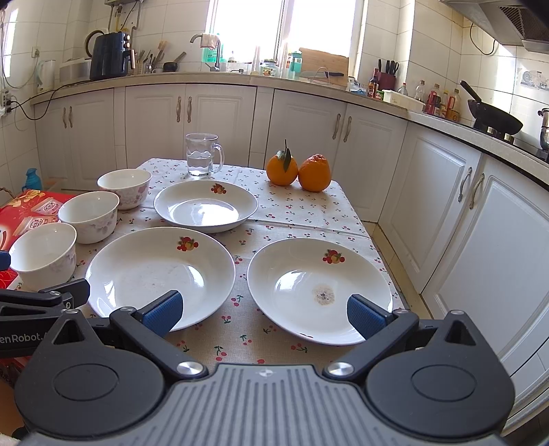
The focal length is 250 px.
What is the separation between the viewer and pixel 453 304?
29.82 inches

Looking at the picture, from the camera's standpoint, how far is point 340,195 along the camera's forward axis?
0.63 m

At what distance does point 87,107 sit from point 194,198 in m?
1.33

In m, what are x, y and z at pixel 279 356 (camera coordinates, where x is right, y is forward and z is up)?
(0.014, 0.236, -0.121)

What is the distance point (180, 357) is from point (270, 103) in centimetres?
131.0

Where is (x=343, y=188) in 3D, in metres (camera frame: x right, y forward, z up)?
(0.446, 1.404, 0.269)

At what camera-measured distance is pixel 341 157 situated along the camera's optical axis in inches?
51.44

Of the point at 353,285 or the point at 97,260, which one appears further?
the point at 353,285

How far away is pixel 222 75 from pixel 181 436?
4.340ft

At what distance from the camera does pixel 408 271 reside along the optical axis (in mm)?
1108

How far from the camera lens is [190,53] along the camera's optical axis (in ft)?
4.53

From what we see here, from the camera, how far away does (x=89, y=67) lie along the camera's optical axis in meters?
1.10

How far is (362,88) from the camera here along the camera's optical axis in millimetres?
1449

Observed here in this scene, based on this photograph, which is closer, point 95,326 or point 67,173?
point 95,326

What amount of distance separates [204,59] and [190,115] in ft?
1.91

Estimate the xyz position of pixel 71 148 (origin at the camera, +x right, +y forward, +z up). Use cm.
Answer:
(-129.3, 126.3, 57.9)

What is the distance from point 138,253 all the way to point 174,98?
45.51 inches

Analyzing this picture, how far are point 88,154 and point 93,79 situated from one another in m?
0.49

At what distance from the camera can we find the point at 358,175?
53.51 inches

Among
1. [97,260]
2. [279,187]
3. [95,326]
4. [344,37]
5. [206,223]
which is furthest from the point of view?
[344,37]

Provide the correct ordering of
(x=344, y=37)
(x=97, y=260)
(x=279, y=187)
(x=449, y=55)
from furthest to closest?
(x=344, y=37)
(x=449, y=55)
(x=279, y=187)
(x=97, y=260)

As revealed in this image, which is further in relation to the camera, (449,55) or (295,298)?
(449,55)

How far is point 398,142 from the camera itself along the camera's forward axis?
1.23 m
